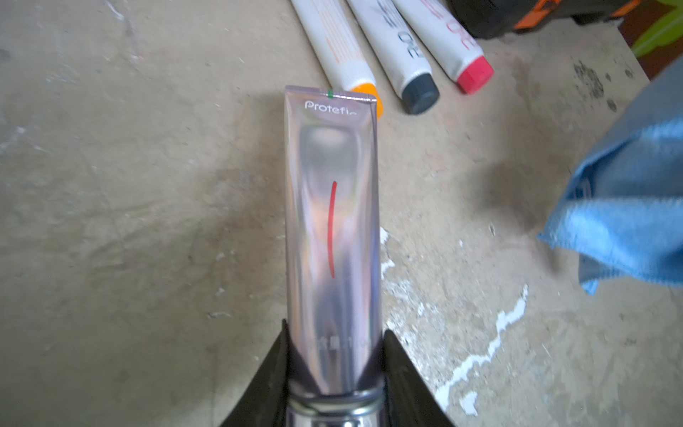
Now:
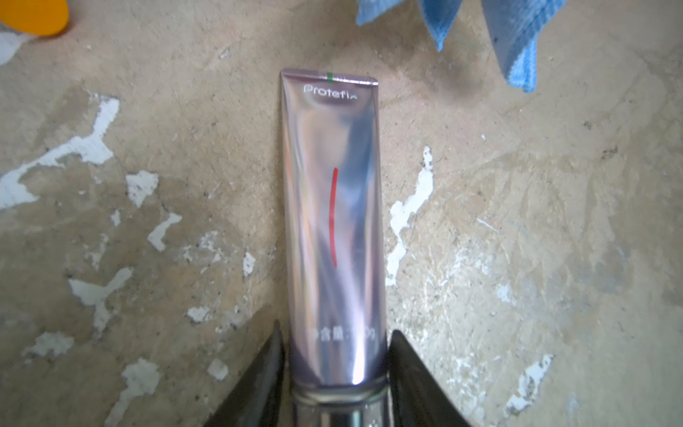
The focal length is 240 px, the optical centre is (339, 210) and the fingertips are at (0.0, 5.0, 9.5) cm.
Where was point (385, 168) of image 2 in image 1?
[501, 287]
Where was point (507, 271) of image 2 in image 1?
[551, 386]
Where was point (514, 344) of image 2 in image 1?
out of view
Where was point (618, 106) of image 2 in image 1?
[643, 313]
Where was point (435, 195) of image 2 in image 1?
[524, 318]
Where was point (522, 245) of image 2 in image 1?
[562, 374]
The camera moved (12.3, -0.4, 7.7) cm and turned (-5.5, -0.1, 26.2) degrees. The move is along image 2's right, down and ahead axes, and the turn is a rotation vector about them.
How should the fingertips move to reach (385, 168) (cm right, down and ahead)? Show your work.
In image 1: (501, 287)
Lens distortion: small
With the camera's turn undone = (501, 287) rotated by (5.5, 0.1, -26.2) degrees = (512, 185)
Shift in x = 512 − 385 = 127 px
Pixels from centre = 512 − 339 = 173 px
Depth = (focal length × move right − pixels from centre × move ahead) ÷ shift = (240 × 12.3 − 173 × 7.7) ÷ 127 = (2952 − 1332.1) ÷ 127 = 1619.9 ÷ 127 = 12.8 cm
Right of the camera = (x − centre x) × depth ÷ focal length = (385 − 339) × 12.8 ÷ 240 = 2.5 cm
Down from the camera = (y − centre y) × depth ÷ focal length = (168 − 210) × 12.8 ÷ 240 = -2.2 cm
From the fingertips = (right, down, depth) − fingertips = (2.5, -2.2, 12.8) − (0.0, 5.0, 9.5) = (2.5, -7.2, 3.3) cm
Would closing now pinch that exact spot? no
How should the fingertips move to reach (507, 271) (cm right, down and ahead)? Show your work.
In image 1: (551, 386)
Lens distortion: small
With the camera's turn undone = (551, 386) rotated by (5.5, 0.1, -26.2) degrees = (591, 250)
Shift in x = 591 − 507 = 84 px
Pixels from centre = 591 − 339 = 252 px
Depth = (focal length × move right − pixels from centre × move ahead) ÷ shift = (240 × 12.3 − 252 × 7.7) ÷ 84 = (2952 − 1940.4) ÷ 84 = 1011.6 ÷ 84 = 12.0 cm
Right of the camera = (x − centre x) × depth ÷ focal length = (507 − 339) × 12.0 ÷ 240 = 8.4 cm
Down from the camera = (y − centre y) × depth ÷ focal length = (271 − 210) × 12.0 ÷ 240 = 3.0 cm
From the fingertips = (right, down, depth) − fingertips = (8.4, 3.0, 12.0) − (0.0, 5.0, 9.5) = (8.4, -2.0, 2.5) cm
Would closing now pinch that exact spot? no
